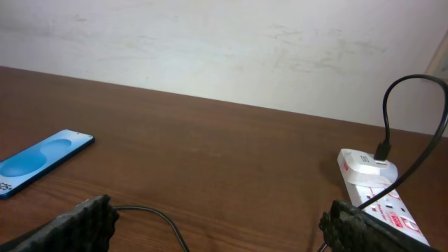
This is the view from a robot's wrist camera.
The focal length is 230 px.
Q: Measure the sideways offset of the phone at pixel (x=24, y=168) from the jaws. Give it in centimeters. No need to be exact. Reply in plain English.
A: With respect to the gripper tips, the lateral displacement of the phone at pixel (x=24, y=168) is 30 centimeters to the left.
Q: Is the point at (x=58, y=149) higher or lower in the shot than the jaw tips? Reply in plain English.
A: In the shot, the point at (x=58, y=149) appears higher than the jaw tips.
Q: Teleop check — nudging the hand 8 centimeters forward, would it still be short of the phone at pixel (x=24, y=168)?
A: yes
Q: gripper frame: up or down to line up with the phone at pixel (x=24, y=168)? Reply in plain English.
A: In the gripper's own frame, pointing straight at the phone at pixel (x=24, y=168) requires the gripper to move down.
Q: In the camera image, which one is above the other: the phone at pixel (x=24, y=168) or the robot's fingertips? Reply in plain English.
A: The phone at pixel (x=24, y=168) appears above the robot's fingertips in the camera image.
